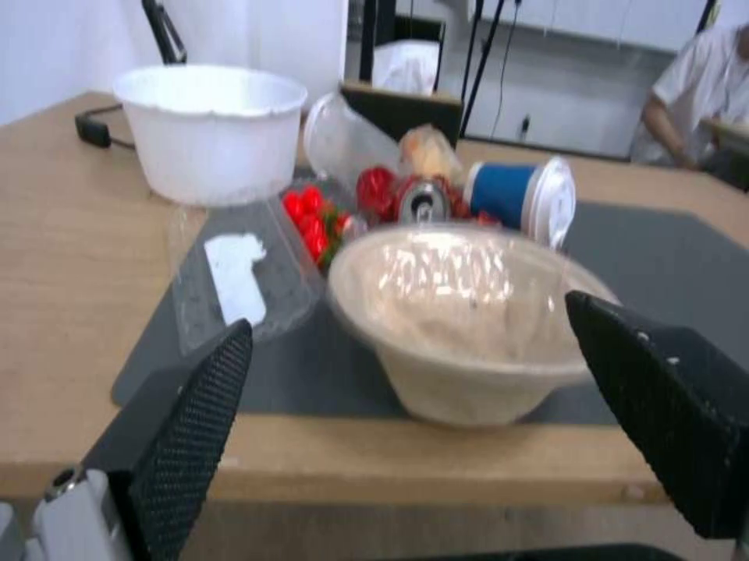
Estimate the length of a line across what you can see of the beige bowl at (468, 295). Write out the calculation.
Physical size ~ 13.9 cm
Edges: (425, 417), (493, 229)
Size in the image = sqrt((493 - 425)**2 + (417 - 229)**2) = 200 px
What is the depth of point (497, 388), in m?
0.214
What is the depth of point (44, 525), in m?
0.060
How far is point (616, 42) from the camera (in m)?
2.372
